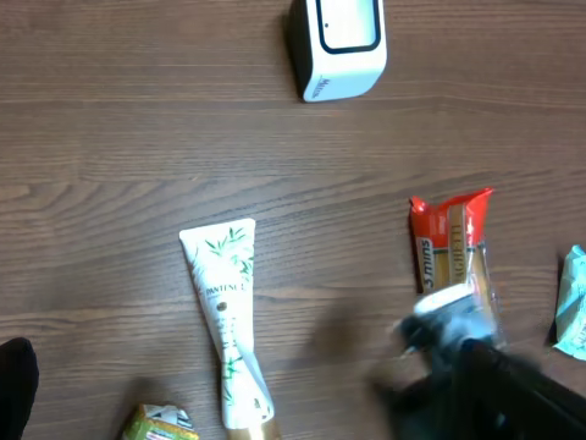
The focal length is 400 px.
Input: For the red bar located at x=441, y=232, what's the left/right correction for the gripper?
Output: For the fingers to line up with the red bar located at x=441, y=232, the hand should shift 210 millimetres right.
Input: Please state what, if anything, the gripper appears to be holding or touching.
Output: Apparently a blurred, bluish and white object
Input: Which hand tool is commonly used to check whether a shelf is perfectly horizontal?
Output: A spirit level
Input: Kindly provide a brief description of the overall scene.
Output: Several small items are spread out on a dark wood-grain surface, including a white tube with a leaf design, a white device with rounded corners, and a few small packets. Dark parts of the gripper are visible at the left edge and in the lower right corner, where there is noticeable blur.
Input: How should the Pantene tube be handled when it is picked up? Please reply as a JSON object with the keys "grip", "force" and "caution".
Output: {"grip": "close the fingers across the narrow width of the tube, near its middle", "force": "gentle", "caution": "avoid squeezing hard, as the contents could be forced out"}
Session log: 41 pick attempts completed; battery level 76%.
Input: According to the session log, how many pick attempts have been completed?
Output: The log records 41 completed pick attempts.
